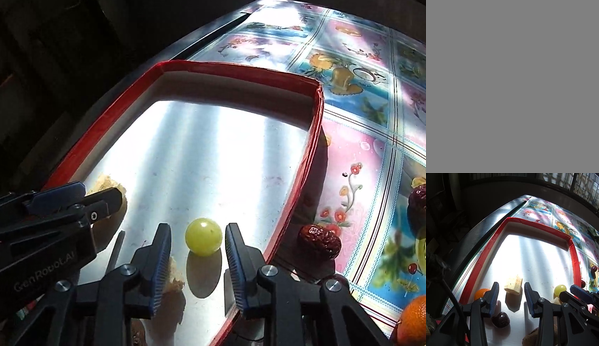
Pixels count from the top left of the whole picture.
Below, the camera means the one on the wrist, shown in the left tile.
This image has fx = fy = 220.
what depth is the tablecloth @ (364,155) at 15.2 centimeters from the camera.
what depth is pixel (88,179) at 19.9 centimeters from the camera.
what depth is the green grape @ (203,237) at 12.3 centimeters from the camera.
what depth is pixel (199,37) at 33.1 centimeters from the camera.
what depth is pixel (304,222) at 13.7 centimeters from the camera.
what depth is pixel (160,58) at 31.5 centimeters from the camera.
